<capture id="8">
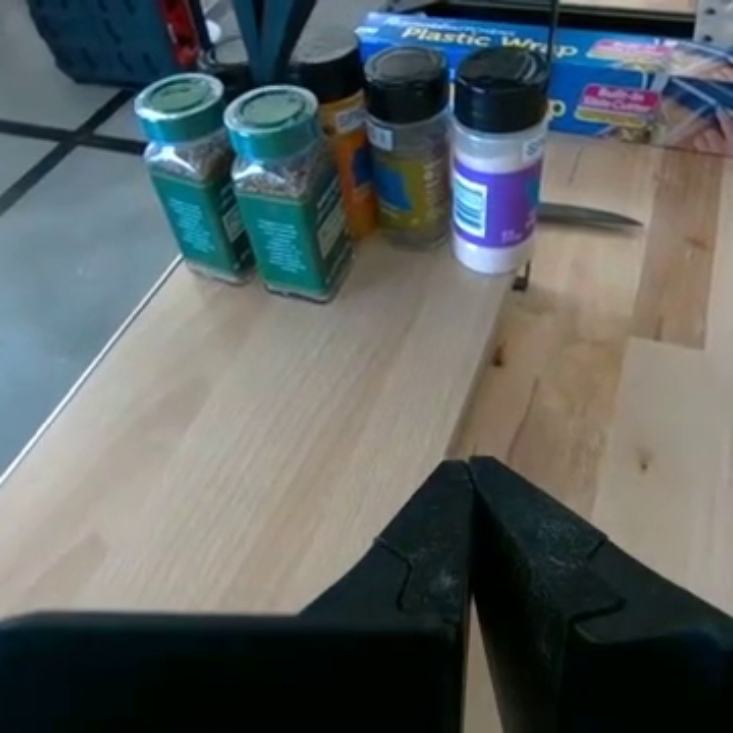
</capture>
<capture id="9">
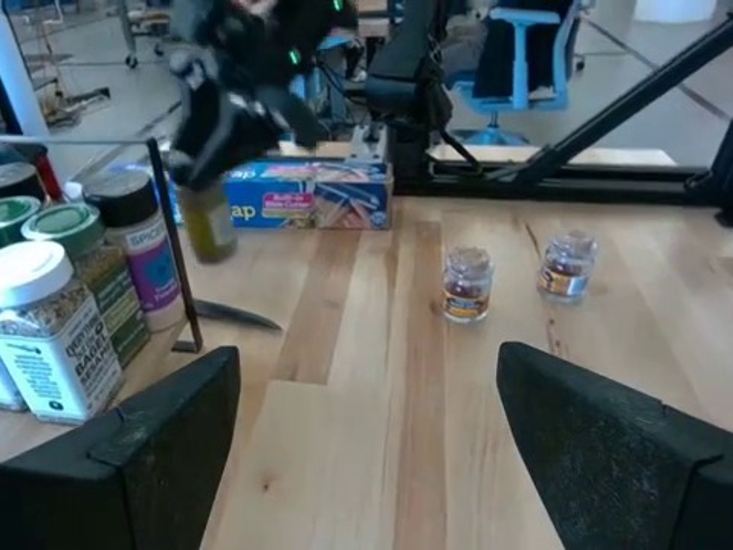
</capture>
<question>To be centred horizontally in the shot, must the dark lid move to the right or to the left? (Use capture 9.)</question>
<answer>Right.</answer>
